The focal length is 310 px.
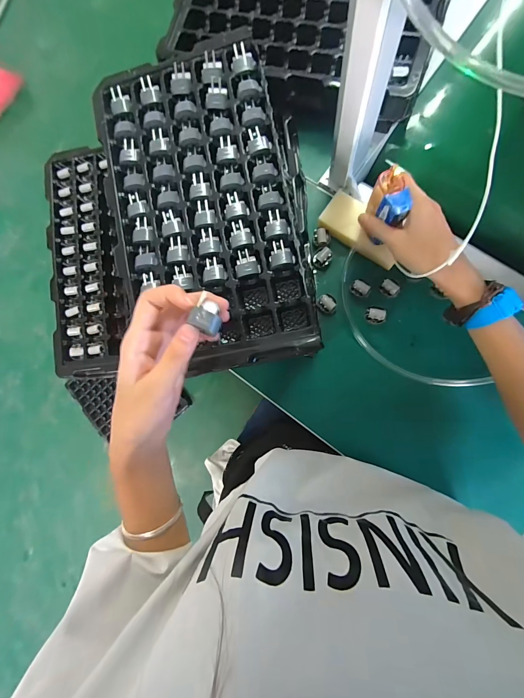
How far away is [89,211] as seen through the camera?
0.489 meters

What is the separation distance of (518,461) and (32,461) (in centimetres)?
174.2

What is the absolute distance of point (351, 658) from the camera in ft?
0.571

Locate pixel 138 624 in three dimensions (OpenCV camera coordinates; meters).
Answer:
(-0.086, 0.192, 0.214)

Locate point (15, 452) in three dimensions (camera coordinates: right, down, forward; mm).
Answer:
(-1120, 472, 1391)

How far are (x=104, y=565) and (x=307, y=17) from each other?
68.4cm

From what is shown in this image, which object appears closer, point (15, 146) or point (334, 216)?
point (334, 216)

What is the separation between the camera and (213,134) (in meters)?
0.337

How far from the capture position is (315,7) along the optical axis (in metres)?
0.408

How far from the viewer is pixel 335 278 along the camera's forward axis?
0.437 m

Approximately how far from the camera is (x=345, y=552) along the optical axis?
0.777 ft

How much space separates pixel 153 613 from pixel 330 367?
13.31 inches

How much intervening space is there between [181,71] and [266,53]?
0.148 metres

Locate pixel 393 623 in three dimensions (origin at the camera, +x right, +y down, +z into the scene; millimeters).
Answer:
(81, 169, 188)

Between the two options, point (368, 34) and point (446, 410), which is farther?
point (446, 410)

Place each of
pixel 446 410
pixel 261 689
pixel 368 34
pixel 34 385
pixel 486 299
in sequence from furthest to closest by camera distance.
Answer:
pixel 34 385 → pixel 446 410 → pixel 486 299 → pixel 368 34 → pixel 261 689

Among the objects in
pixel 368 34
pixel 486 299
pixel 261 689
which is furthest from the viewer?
pixel 486 299

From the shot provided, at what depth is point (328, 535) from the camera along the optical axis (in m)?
0.258

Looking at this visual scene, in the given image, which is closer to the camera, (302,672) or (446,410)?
(302,672)

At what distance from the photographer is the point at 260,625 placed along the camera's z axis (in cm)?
18.8

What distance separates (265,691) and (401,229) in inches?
15.52

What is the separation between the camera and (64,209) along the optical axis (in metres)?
0.491

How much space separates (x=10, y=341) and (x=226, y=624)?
1.662 metres
